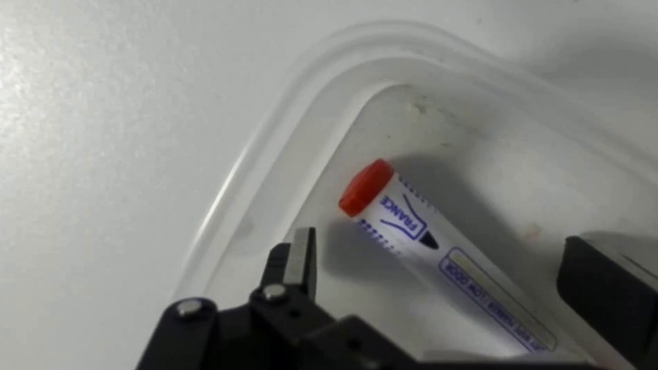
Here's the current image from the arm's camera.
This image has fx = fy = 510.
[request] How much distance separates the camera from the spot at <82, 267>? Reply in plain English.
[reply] Seen from the camera, the spot at <82, 267> lies at a depth of 7.3 inches.
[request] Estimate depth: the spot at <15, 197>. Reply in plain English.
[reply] From the lens, the spot at <15, 197> is about 7.2 inches away.
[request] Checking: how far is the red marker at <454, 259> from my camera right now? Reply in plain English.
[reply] The red marker at <454, 259> has a depth from the camera of 6.1 inches.
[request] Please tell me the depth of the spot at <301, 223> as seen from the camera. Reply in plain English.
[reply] Relative to the camera, the spot at <301, 223> sits at a depth of 6.7 inches.
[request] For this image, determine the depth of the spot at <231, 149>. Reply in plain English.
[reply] The spot at <231, 149> lies at roughly 6.6 inches from the camera.
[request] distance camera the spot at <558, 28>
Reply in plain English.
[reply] From the viewpoint of this photo, the spot at <558, 28> is 5.8 inches away.
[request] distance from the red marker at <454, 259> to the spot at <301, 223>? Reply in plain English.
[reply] The vector from the red marker at <454, 259> to the spot at <301, 223> has a length of 2.0 inches.
